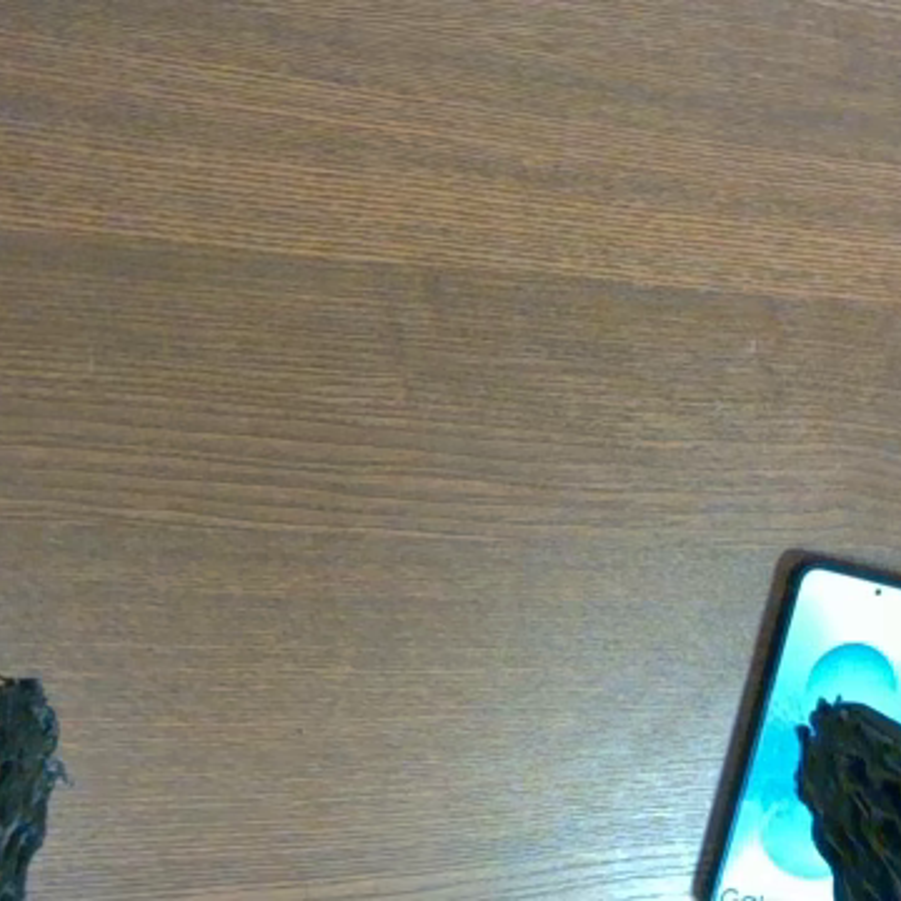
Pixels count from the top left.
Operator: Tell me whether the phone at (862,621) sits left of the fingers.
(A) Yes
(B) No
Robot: (B) No
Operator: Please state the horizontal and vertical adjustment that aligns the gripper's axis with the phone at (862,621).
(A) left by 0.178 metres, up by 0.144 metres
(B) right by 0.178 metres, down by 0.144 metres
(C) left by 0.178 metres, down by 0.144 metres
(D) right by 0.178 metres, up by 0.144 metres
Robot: (B) right by 0.178 metres, down by 0.144 metres
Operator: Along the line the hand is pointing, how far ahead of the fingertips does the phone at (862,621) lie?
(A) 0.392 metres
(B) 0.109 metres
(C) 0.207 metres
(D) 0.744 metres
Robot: (C) 0.207 metres
